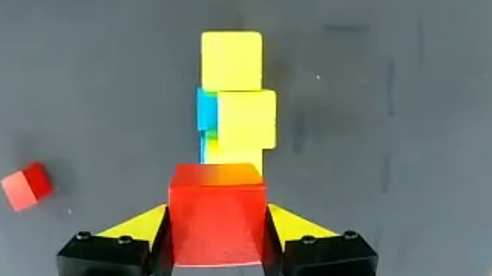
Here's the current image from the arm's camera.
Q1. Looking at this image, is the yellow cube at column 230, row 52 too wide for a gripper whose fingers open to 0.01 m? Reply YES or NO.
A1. YES

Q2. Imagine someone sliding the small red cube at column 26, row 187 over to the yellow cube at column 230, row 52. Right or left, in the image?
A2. right

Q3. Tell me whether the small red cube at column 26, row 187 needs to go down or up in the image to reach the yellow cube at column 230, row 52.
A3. up

